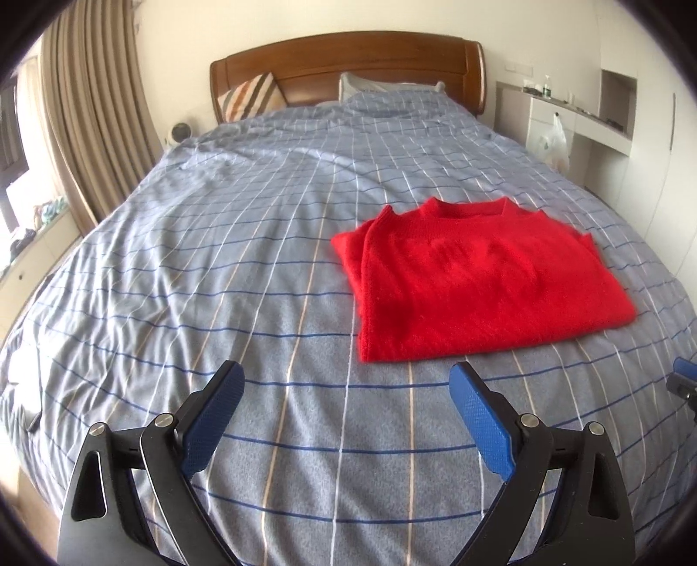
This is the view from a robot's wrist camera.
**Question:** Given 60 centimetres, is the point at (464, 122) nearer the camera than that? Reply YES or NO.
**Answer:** NO.

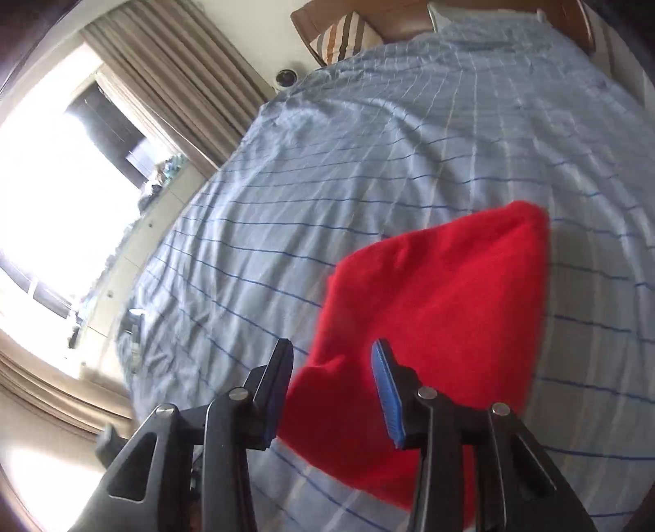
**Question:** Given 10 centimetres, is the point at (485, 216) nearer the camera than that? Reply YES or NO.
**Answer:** NO.

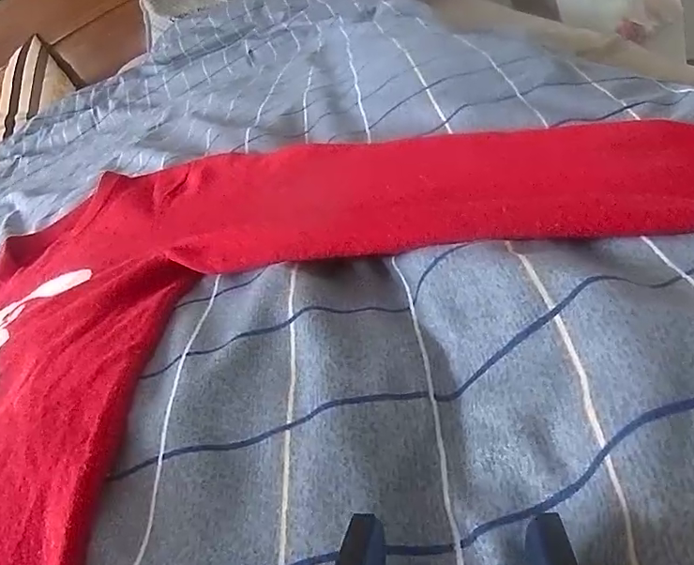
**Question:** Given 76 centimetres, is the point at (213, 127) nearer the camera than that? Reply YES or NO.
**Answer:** YES.

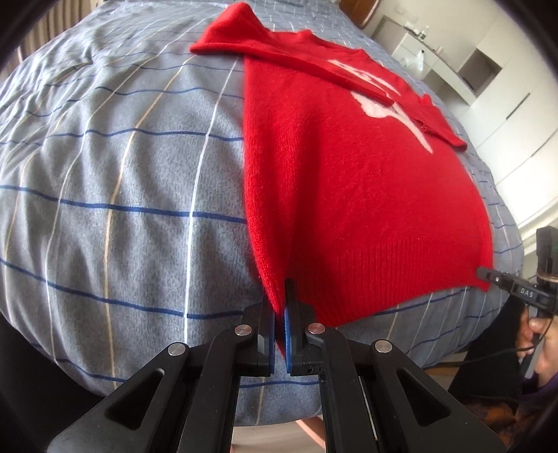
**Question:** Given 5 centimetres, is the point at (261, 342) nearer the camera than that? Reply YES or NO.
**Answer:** NO.

